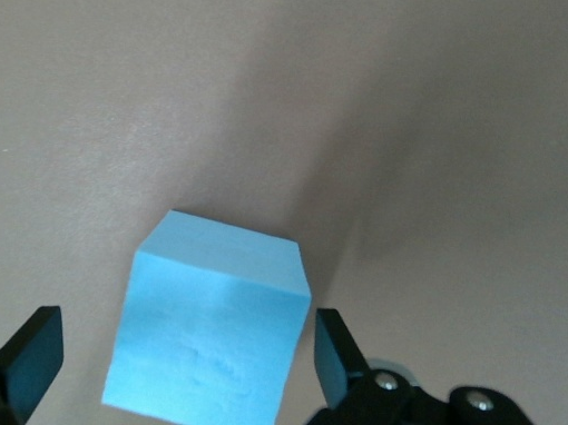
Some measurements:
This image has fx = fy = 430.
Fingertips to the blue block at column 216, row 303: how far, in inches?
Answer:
1.1
